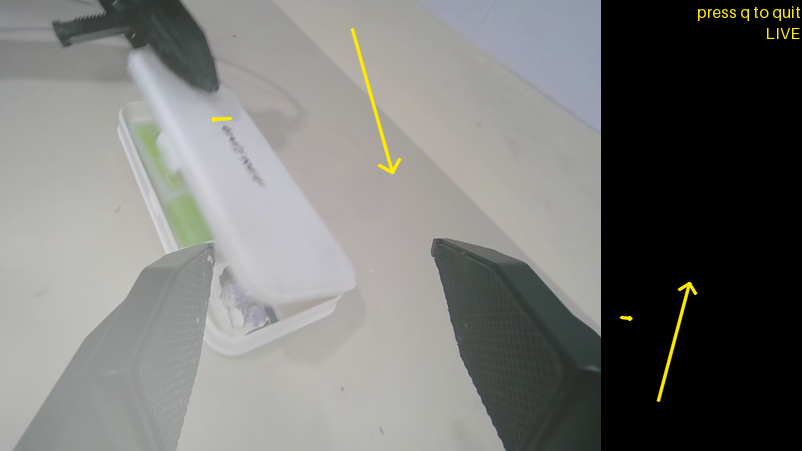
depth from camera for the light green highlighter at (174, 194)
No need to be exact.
231mm or so.

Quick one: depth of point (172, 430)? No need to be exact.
Maybe 69mm.

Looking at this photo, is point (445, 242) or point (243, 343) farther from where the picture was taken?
Point (243, 343) is further away.

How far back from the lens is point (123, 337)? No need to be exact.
Depth: 61mm.

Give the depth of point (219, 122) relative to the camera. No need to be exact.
It's 247mm away.

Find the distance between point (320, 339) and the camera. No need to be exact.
Its depth is about 225mm.

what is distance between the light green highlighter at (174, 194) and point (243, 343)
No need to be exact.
~101mm

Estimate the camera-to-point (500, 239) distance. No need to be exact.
Estimated at 344mm.

